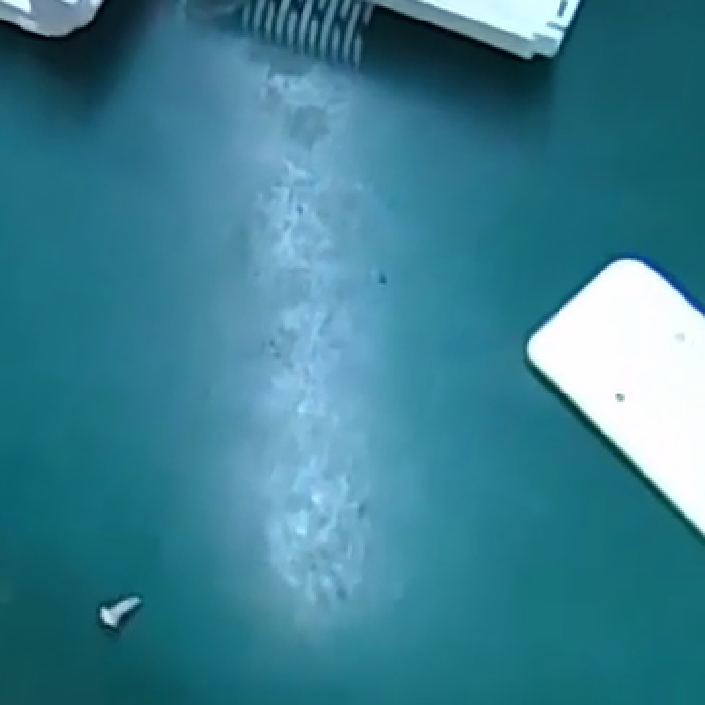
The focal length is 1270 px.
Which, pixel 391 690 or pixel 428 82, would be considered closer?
pixel 391 690

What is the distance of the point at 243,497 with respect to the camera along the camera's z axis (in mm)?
231

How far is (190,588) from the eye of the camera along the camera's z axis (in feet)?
0.738

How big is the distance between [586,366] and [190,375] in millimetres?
72

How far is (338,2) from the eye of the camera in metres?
0.255

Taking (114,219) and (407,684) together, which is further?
(114,219)

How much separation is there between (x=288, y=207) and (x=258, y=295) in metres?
0.018

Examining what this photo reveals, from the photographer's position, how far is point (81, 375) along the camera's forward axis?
0.241m

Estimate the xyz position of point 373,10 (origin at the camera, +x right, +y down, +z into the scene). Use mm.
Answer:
(4, -69, 253)

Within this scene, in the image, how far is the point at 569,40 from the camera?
251 mm

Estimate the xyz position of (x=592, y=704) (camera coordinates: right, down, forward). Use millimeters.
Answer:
(39, 58, 223)

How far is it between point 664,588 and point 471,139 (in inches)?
3.57

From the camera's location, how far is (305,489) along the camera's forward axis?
0.757 feet

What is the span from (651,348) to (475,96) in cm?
6.0

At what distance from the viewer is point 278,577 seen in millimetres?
227

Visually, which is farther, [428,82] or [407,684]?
[428,82]

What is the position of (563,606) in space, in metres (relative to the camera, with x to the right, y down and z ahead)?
(0.036, 0.043, 0.226)

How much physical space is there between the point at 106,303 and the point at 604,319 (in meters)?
0.094

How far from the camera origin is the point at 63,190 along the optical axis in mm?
252

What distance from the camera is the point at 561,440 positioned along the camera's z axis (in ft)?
0.763
